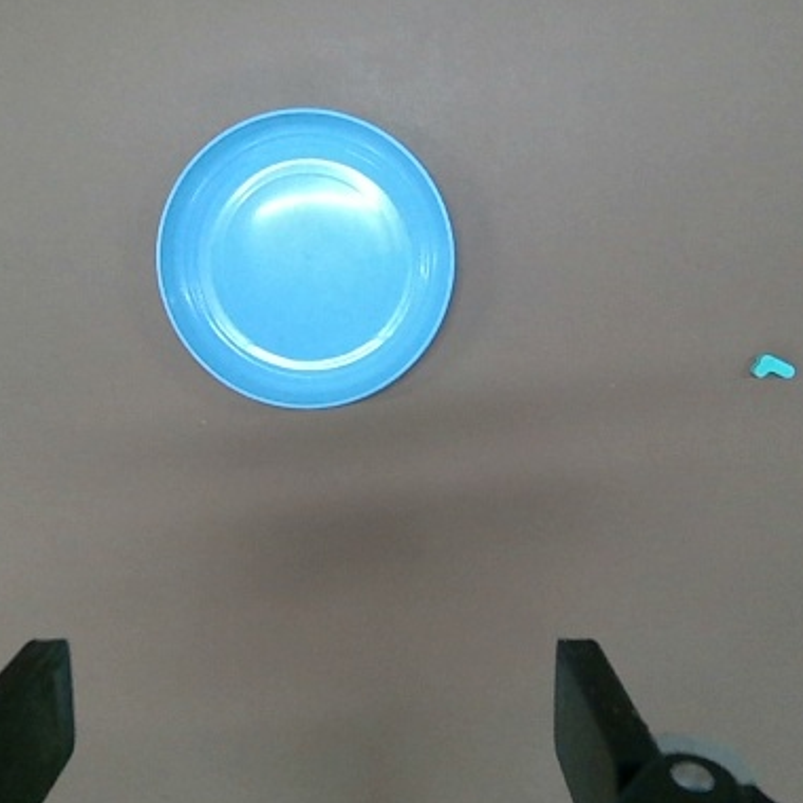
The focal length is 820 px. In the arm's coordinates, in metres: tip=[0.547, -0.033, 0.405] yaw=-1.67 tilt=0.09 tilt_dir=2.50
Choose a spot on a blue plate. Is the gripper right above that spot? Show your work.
Blue plate: at (307, 244)
Spot straight below the gripper: (381, 339)
Error right in the image: about -0.050 m
Error up in the image: about 0.065 m
Image right, in the arm's axes = (cos(yaw), sin(yaw)) = (cos(-1.67), sin(-1.67)) = (-0.099, -0.995)
Image up, in the arm's axes = (-sin(yaw), cos(yaw)) = (0.995, -0.099)
Move = error right * image right + error up * image up = -0.050 * (-0.099, -0.995) + 0.065 * (0.995, -0.099) = (0.070, 0.043) m
Target = tip + move = (0.547, -0.033) + (0.070, 0.043) = (0.617, 0.010) m
Length of the move = sqrt(0.070^2 + 0.043^2) = 0.082 m
Lined up (within 0.02 m)? 0.082 >= 0.02, so no
